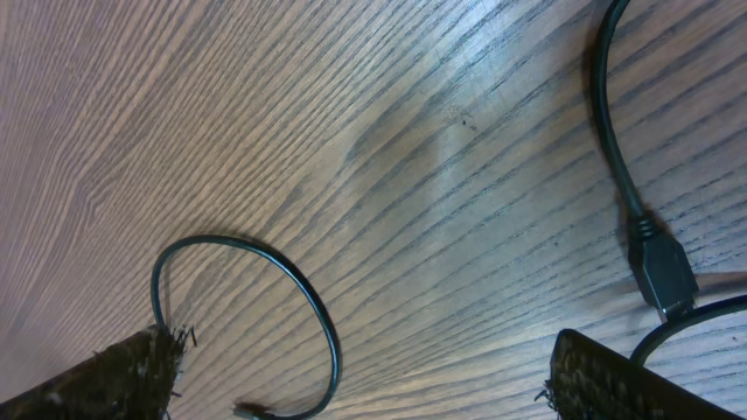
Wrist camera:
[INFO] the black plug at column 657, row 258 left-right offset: 101mm right
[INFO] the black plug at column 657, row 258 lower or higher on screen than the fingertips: higher
